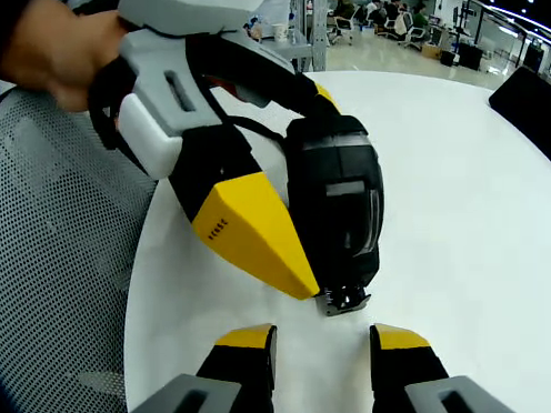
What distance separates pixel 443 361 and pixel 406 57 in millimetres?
4258

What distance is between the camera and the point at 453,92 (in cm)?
33.3

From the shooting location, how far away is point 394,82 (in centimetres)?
35.4

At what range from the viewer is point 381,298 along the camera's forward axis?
13.1 centimetres

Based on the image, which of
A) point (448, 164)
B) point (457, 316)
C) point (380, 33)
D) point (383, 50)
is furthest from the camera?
point (380, 33)

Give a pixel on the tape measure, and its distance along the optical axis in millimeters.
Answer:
[334,204], 98 millimeters

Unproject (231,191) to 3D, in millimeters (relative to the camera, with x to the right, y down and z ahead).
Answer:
(-13, -4, 68)

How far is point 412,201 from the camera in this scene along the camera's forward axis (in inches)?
6.92

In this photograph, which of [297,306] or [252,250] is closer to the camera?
[252,250]

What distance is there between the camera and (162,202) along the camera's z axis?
0.218m

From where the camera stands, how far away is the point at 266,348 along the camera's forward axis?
0.280 ft

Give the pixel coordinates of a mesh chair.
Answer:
[52, 265]

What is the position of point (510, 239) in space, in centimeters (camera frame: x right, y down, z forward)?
(20.8, 2.8, 13.1)

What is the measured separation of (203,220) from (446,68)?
4.369 meters

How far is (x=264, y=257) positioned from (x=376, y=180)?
0.196 feet

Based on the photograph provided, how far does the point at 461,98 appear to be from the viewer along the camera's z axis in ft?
1.040

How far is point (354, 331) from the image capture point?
121 millimetres

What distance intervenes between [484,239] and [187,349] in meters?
0.244

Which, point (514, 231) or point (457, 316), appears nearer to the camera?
point (457, 316)
